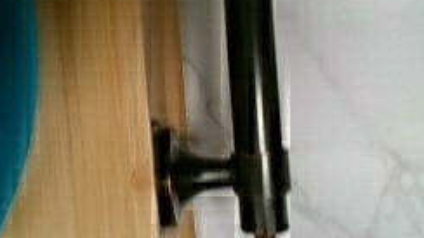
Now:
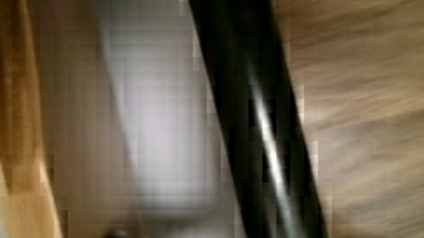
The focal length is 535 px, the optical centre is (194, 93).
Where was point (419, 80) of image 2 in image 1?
out of view
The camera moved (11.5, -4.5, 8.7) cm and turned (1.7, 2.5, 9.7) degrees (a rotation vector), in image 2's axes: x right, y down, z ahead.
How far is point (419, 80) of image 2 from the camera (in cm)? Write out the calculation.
Same point in image 1: out of view, so can't triangulate
Estimated depth ≈ 20.7 cm
